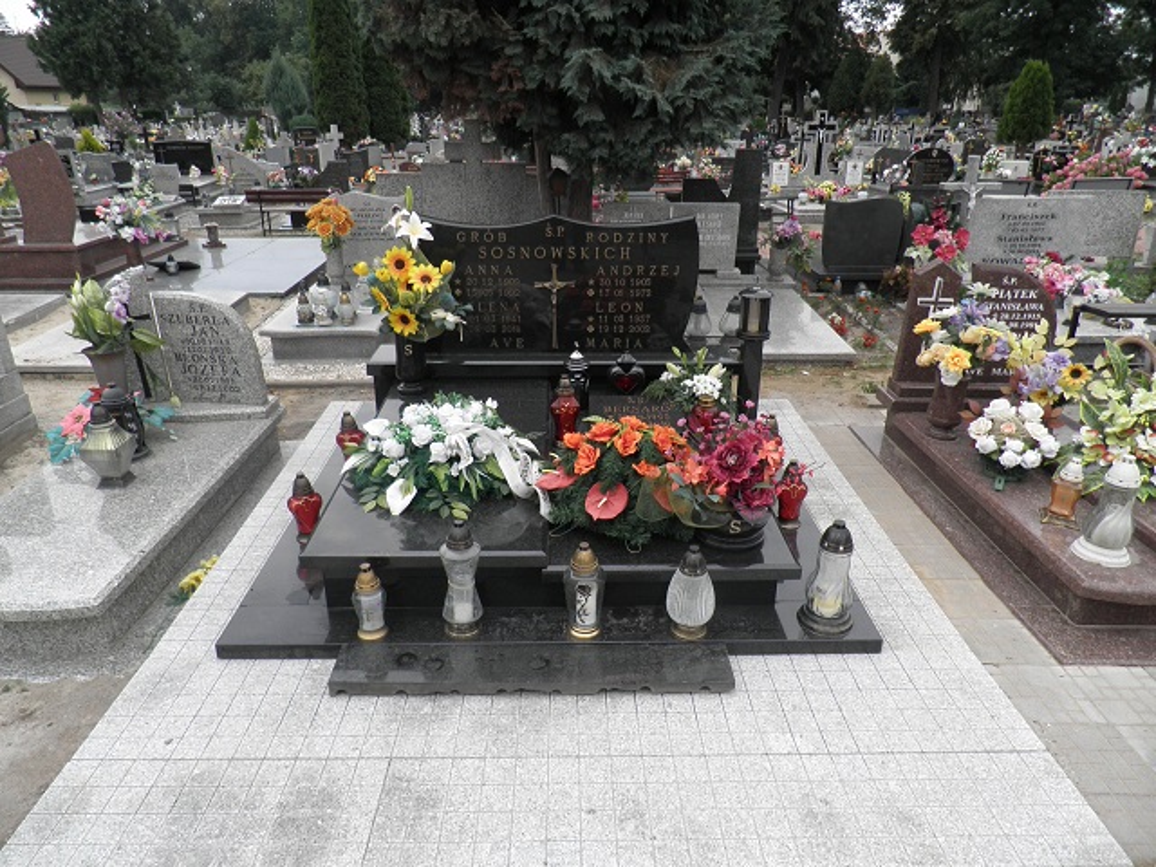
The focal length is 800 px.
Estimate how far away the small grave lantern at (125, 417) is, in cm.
333.0
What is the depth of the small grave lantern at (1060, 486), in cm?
287.5
